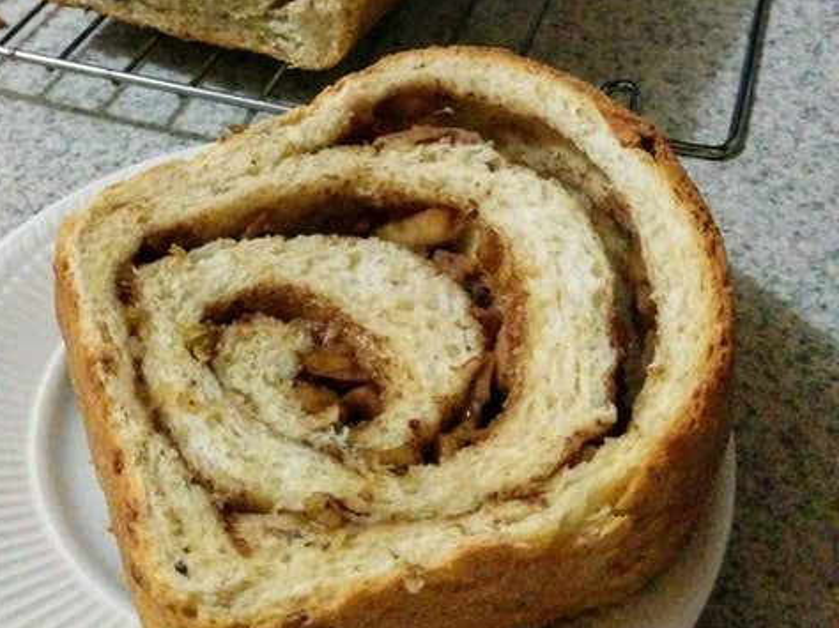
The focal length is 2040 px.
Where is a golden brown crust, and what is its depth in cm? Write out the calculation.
Pixel: (466, 489)
Edge pixels: (121, 547), (700, 197)
Span in the image = sqrt((700 - 121)^2 + (547 - 197)^2) = 677 px
True span: about 13.1 cm
Distance from the camera = focal length * true span / span in the image = 2040 * 13.1 / 677 = 39.5 cm
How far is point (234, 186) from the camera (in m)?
0.44
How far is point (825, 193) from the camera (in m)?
0.48
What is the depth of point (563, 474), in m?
0.38
